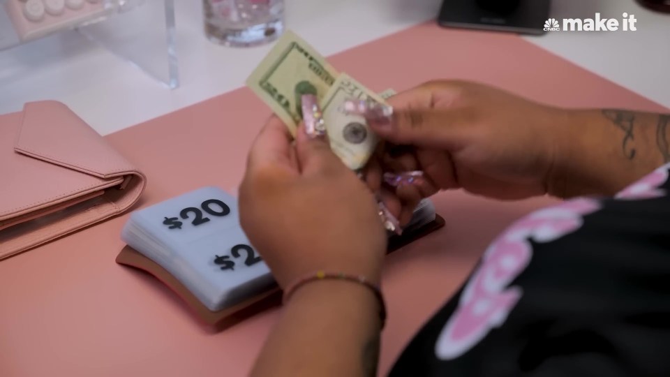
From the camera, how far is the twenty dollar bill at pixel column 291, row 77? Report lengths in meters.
About 0.956 m.
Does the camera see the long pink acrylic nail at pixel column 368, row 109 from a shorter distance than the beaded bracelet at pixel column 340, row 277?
No.
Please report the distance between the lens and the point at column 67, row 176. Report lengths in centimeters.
About 102.0 cm.
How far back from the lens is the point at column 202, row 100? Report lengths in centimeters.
About 122.7 cm.
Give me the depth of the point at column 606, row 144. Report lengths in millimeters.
About 986 mm.
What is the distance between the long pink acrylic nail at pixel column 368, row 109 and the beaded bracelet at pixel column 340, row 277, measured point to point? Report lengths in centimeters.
About 18.6 cm.
